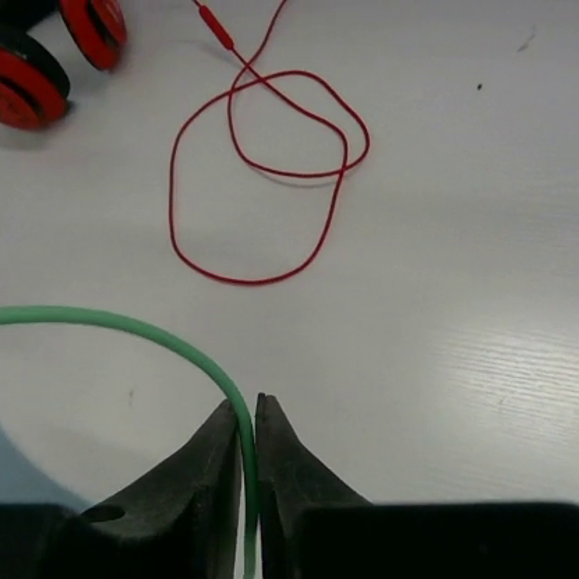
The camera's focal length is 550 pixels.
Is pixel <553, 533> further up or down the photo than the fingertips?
down
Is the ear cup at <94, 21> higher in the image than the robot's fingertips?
yes
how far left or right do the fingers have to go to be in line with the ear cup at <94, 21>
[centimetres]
left by 14.1
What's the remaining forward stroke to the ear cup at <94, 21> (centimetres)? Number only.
42.2
